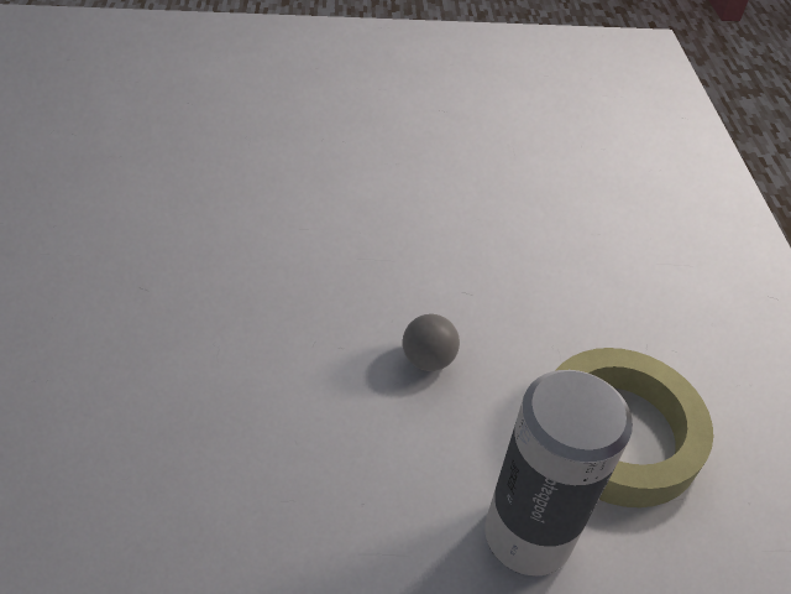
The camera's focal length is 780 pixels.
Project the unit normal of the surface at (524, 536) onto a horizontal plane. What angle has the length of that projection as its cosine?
approximately 0°

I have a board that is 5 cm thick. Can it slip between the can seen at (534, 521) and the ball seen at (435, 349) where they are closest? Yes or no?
yes

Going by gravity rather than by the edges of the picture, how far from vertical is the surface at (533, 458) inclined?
approximately 0°

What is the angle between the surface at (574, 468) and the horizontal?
approximately 90°

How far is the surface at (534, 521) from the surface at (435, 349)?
approximately 15 cm

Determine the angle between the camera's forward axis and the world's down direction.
approximately 43°

